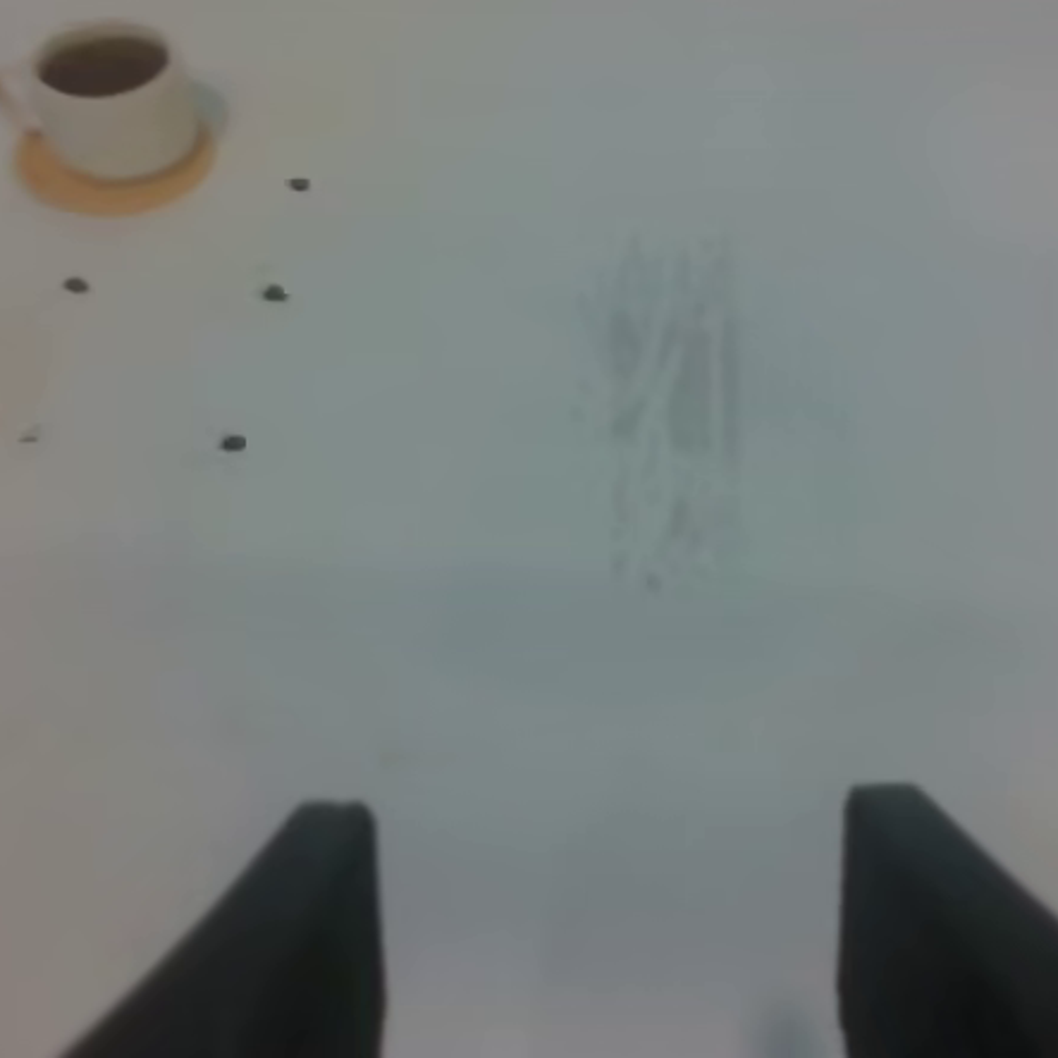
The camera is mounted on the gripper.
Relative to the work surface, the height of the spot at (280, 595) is 0.00 meters.
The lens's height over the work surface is 0.35 meters.
